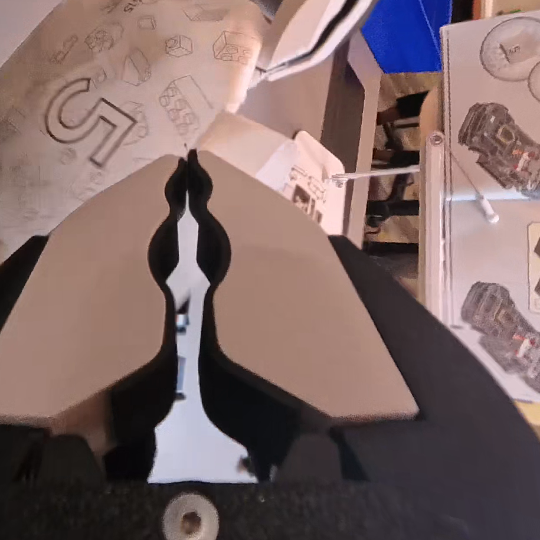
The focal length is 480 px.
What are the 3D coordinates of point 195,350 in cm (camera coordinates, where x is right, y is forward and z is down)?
(-6.9, 43.3, 6.7)

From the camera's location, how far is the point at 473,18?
2094 millimetres

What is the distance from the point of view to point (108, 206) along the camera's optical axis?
99 mm

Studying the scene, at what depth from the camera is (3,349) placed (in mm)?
70

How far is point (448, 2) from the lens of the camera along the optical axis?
836 millimetres

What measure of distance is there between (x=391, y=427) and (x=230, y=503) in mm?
25

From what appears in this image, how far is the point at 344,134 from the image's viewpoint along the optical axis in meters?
0.71

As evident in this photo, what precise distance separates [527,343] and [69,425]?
1.683 ft

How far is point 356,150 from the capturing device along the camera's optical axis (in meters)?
0.75

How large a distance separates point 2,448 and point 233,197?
0.07 m

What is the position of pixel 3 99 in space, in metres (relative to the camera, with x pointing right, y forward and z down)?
(-0.099, 0.155, -0.063)

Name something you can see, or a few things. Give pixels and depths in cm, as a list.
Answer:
- white paper parts bag (90,115): 15.1 cm
- open instruction booklet (525,200): 49.1 cm

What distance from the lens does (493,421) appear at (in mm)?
73

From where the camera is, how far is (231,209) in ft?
0.34
